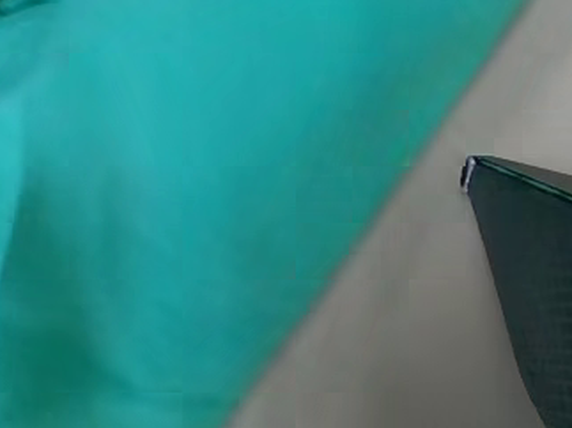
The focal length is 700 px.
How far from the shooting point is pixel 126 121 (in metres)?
0.099

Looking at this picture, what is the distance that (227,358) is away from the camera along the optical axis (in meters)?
0.109

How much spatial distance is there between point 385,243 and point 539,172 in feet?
0.080

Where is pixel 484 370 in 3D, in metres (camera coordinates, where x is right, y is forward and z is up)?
(0.025, 0.097, -0.020)

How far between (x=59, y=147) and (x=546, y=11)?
7.5cm

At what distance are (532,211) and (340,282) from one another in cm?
3.1

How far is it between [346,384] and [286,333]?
12 millimetres

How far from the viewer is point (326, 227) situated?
0.348ft

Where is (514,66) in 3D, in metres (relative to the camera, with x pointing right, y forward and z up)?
(0.033, 0.103, 0.021)

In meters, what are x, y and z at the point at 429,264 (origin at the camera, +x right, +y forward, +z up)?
(0.020, 0.102, -0.007)

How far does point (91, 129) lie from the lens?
101mm

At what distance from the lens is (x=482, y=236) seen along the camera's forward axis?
10.0 cm

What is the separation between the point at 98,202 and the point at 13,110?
0.021 m

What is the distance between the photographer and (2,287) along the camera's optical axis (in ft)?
0.361

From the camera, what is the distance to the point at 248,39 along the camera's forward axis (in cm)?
9.4

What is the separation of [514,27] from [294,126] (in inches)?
1.42

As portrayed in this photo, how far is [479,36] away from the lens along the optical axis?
0.337 ft

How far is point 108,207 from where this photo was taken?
0.103 meters
